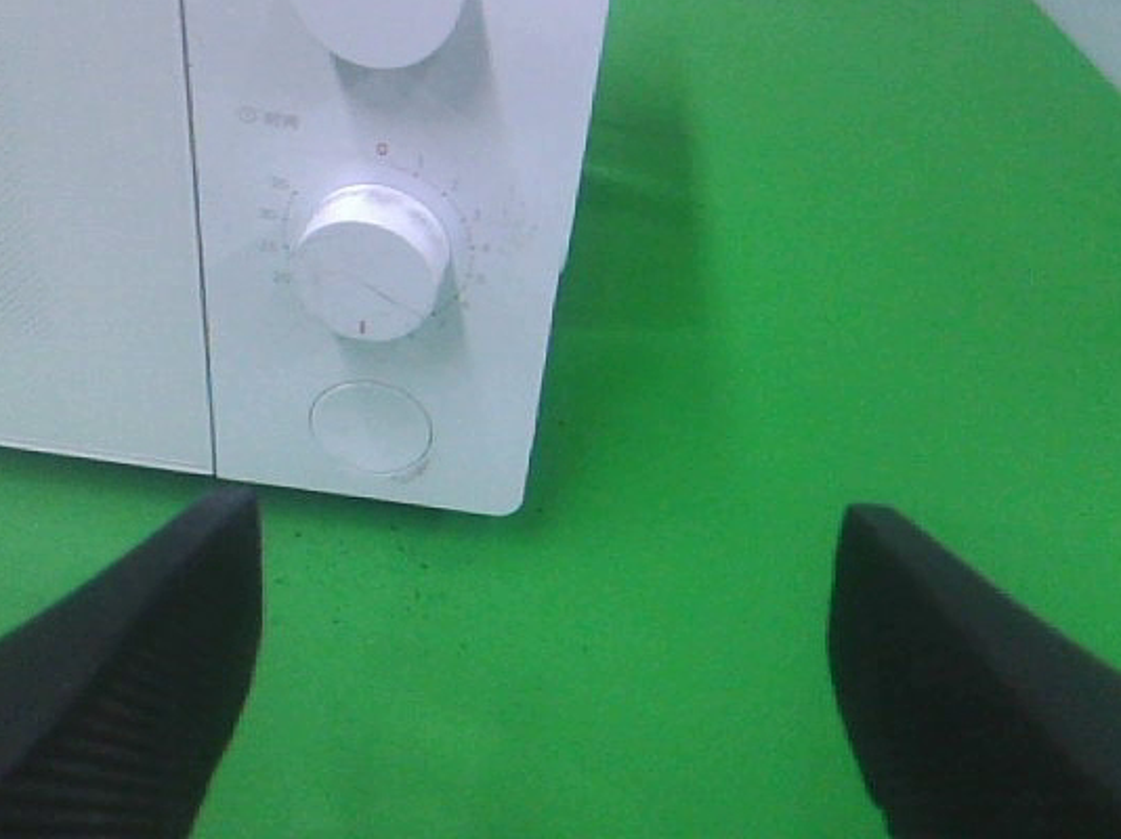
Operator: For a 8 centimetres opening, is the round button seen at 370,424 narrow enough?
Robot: Yes
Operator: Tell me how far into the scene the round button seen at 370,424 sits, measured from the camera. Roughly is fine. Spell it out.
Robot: Thirty centimetres
